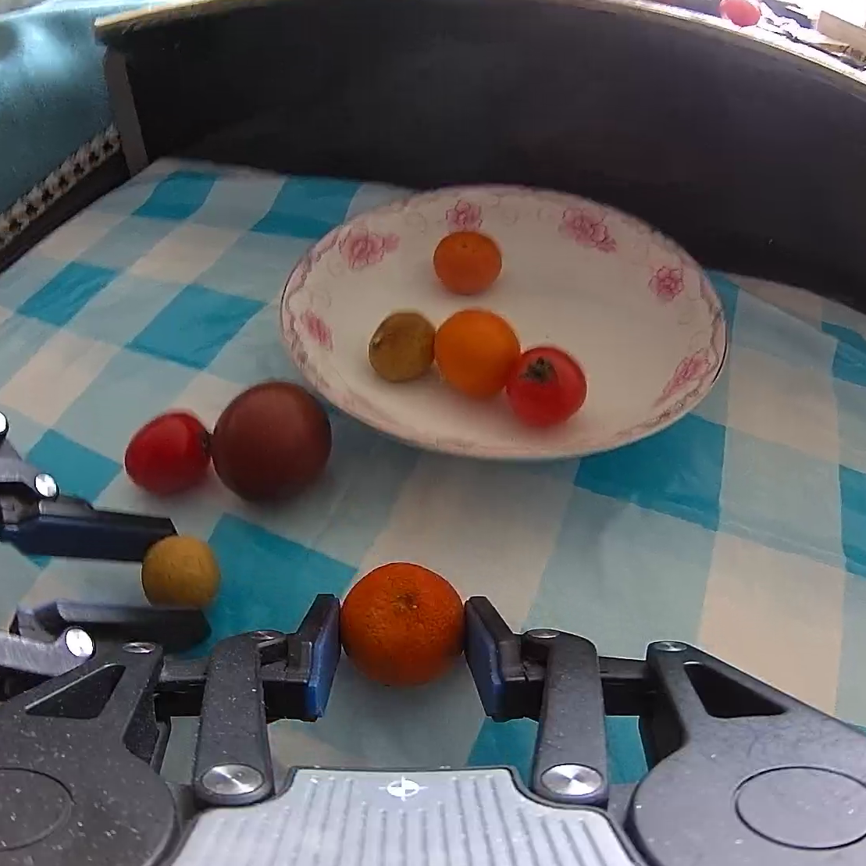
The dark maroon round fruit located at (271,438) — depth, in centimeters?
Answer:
18.2 cm
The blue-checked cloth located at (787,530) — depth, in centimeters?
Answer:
17.8 cm
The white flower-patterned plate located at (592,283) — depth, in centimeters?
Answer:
25.5 cm
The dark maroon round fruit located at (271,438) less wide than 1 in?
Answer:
no
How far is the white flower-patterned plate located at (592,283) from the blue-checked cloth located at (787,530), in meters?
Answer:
0.144 m
